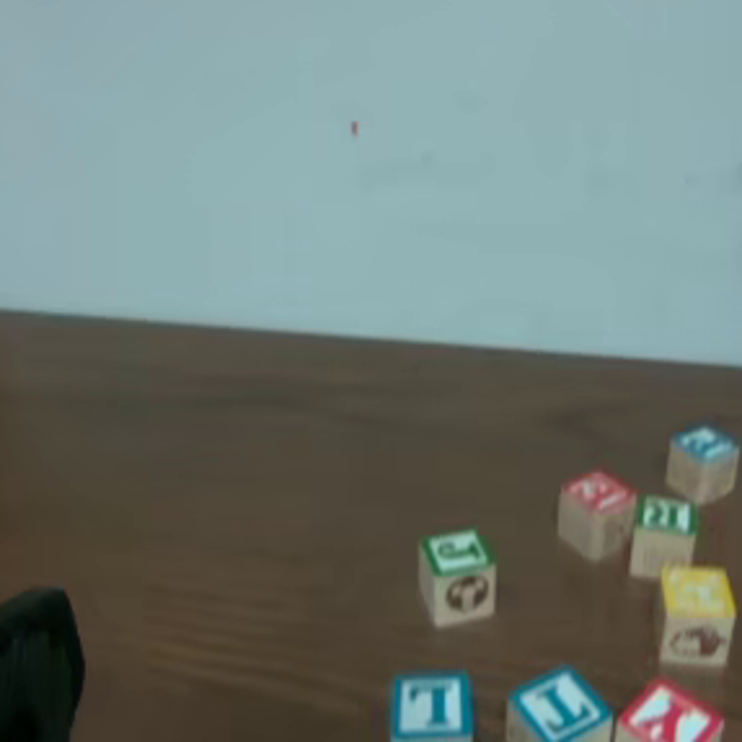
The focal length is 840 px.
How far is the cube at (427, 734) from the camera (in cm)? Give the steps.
Actual size ~ 2.9 cm
Edge pixels: (391, 734), (471, 734)
Apparent size = 471 - 391 = 80 px
Depth = focal length * actual size / apparent size = 840 * 2.9 / 80 = 30.4 cm
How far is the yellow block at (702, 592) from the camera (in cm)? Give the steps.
Actual size ~ 3.0 cm
Edge pixels: (663, 592), (730, 592)
Apparent size = 730 - 663 = 67 px
Depth = focal length * actual size / apparent size = 840 * 3.0 / 67 = 37.6 cm
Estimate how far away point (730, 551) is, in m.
0.45
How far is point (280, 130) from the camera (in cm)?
62.0
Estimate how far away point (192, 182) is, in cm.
64.8
